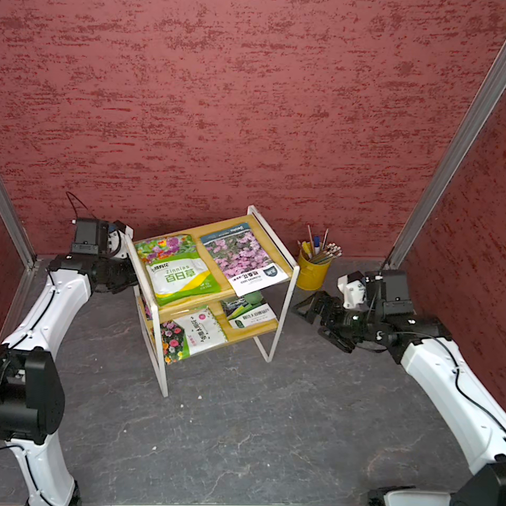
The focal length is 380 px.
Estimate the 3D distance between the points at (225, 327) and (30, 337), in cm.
45.3
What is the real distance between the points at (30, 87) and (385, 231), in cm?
105.1
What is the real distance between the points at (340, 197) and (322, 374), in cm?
50.3
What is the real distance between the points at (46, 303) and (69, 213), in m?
0.63
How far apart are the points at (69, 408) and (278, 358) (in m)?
0.54
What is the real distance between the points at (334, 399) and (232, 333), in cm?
31.9
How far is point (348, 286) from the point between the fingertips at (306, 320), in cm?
11.6
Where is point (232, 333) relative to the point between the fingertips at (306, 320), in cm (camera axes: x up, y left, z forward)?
-3.0, 15.5, 3.8
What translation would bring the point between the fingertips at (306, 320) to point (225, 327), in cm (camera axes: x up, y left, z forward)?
-1.9, 16.9, 4.4
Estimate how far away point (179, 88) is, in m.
0.85
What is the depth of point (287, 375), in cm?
98.0
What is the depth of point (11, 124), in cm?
93.0
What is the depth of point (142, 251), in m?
0.77
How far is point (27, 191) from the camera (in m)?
1.08
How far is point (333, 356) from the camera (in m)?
1.02
